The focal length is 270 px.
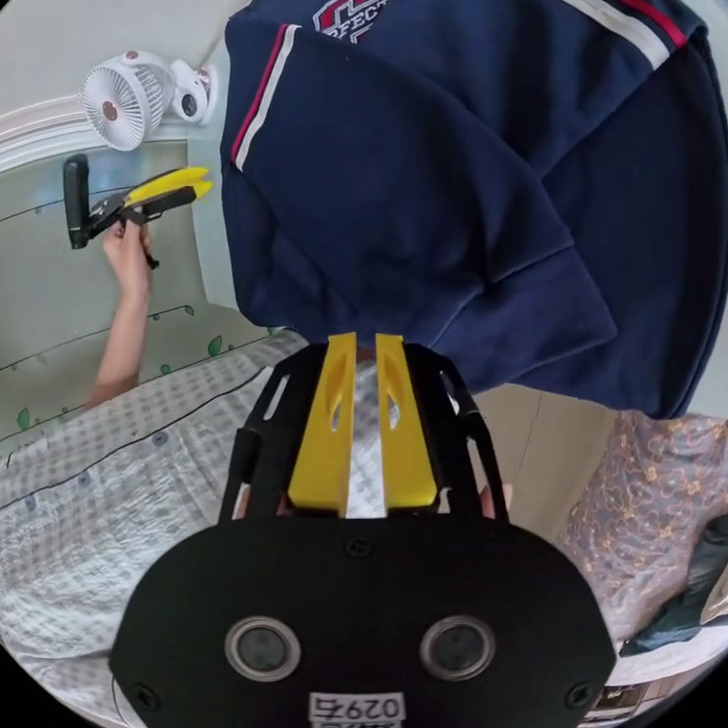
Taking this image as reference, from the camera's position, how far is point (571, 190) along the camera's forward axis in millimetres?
99

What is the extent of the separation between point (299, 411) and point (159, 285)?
63.8 centimetres

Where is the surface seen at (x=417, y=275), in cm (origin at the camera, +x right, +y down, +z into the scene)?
(3.7, -6.0, 18.0)

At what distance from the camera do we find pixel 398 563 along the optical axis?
0.149 feet

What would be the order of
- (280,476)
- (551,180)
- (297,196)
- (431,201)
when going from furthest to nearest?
(297,196)
(431,201)
(551,180)
(280,476)

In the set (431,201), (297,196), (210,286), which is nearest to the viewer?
(431,201)

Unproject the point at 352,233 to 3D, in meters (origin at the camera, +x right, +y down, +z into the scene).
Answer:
(-0.009, -0.101, 0.196)

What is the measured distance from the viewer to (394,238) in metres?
0.178

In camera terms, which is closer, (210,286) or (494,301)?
(494,301)

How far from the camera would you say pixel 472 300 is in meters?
0.165

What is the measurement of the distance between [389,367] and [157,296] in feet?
2.119

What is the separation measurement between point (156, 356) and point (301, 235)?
1.831ft

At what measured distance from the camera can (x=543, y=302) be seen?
137 millimetres

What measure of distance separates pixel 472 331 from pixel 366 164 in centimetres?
14.1

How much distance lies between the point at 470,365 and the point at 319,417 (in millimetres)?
138

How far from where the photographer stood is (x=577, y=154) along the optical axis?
87mm

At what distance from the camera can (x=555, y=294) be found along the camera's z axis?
13.0 cm

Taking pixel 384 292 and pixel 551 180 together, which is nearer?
pixel 551 180

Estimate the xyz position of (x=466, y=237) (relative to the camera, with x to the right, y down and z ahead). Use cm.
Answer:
(6.3, -7.6, 14.8)

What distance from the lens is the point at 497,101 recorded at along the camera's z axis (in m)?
0.096

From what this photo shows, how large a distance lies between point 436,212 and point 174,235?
60.8 cm

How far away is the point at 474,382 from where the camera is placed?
19.2 centimetres

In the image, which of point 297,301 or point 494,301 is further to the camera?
point 297,301
